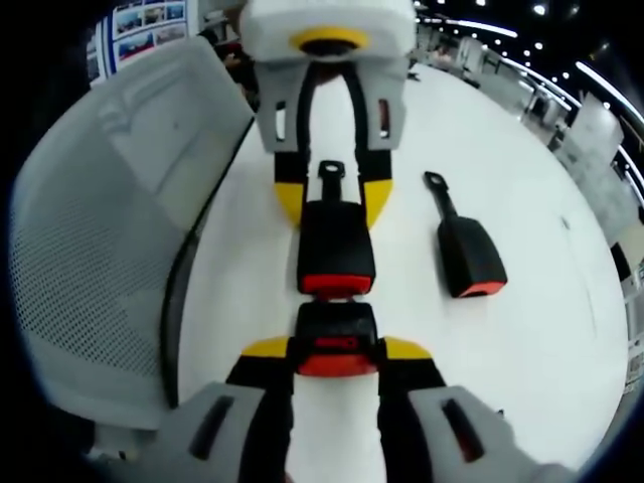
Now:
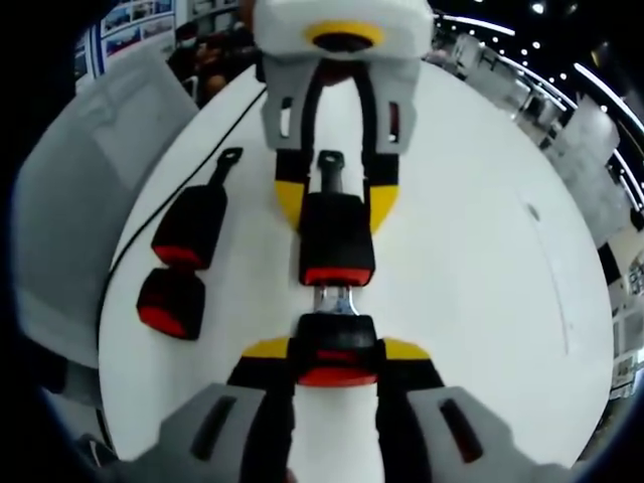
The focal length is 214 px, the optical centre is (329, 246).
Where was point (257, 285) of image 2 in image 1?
[414, 306]
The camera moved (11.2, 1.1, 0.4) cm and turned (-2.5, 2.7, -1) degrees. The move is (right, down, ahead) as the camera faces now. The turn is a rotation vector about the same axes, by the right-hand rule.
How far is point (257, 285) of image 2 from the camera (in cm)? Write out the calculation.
Match in image 1: (414, 306)
Lens distortion: too large to triangulate
Depth by eye ≈ 15.2 cm
